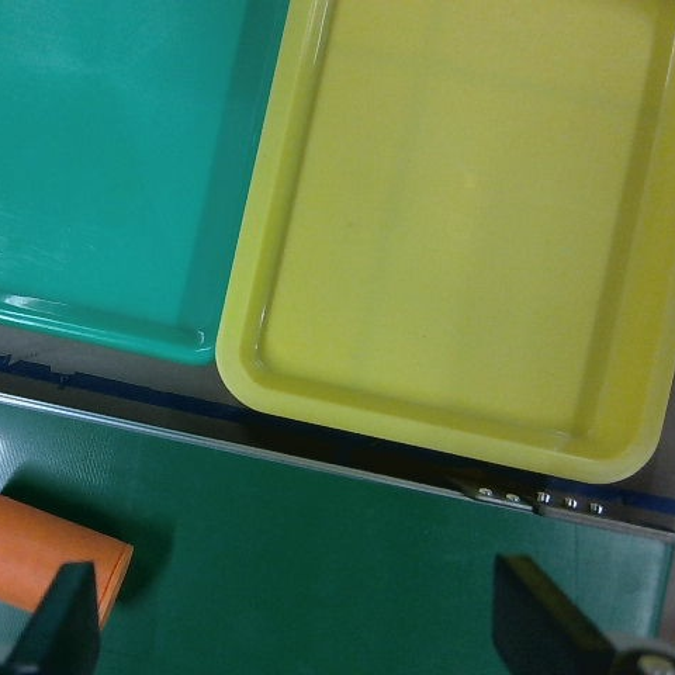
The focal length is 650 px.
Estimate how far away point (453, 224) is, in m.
0.402
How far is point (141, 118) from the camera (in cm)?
40.8
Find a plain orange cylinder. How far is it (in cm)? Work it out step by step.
Pixel: (6, 551)
Opposite edges: (18, 606), (53, 515)
Span in pixels = sqrt((53 - 18)**2 + (606 - 515)**2) = 97 px
Actual span ~ 4.6 cm
Distance = focal length * actual span / span in pixels = 650 * 4.6 / 97 = 30.8 cm
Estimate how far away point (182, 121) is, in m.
0.407
